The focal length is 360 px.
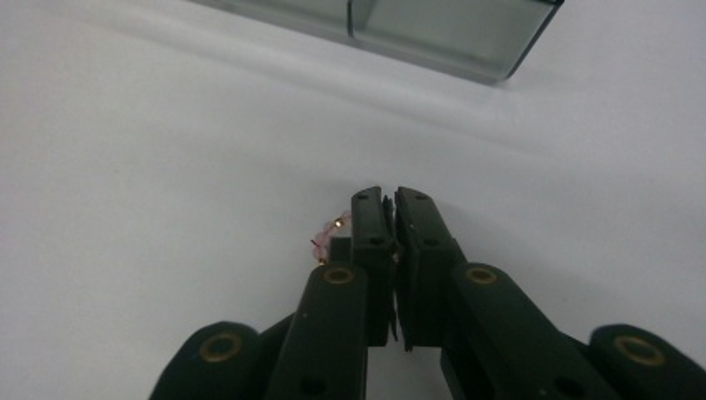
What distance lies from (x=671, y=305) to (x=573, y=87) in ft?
0.28

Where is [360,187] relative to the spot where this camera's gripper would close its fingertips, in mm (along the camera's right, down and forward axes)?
(-6, -13, 17)

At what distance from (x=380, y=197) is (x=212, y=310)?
66 millimetres

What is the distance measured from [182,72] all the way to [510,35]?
0.403 feet

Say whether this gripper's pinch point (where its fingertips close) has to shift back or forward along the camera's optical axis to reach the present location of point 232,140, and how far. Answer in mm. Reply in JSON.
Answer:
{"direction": "forward", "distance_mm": 24}

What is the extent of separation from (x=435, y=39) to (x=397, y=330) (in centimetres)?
9.9

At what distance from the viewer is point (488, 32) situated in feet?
0.38

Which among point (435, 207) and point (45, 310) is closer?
point (435, 207)

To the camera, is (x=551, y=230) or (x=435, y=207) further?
(x=551, y=230)

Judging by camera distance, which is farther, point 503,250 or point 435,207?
point 503,250

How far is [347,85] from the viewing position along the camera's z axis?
14.3 cm

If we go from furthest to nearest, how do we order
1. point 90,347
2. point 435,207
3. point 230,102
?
point 230,102 → point 90,347 → point 435,207

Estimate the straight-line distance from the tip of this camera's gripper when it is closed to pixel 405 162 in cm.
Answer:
3.2

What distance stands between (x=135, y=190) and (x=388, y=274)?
0.10 meters

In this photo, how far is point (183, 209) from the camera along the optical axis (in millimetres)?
128

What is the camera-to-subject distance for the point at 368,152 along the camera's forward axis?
0.439 feet

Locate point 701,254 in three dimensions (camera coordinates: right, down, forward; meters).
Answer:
(0.118, 0.018, 0.121)

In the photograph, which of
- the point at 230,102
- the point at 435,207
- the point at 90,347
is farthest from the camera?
the point at 230,102

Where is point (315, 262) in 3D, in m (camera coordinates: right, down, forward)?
(-0.012, 0.021, 0.121)

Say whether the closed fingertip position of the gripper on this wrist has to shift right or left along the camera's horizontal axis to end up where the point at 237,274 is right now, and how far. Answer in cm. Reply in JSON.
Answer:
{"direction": "left", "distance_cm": 4.7}

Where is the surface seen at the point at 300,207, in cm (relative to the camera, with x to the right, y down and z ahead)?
(-1.8, 0.2, 12.7)

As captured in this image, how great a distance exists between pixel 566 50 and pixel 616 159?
0.05 m

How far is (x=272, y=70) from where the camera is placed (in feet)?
0.48

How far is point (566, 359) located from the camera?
5.2cm

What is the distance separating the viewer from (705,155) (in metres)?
0.13

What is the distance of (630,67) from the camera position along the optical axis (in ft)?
0.48

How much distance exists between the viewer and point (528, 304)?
6.4cm
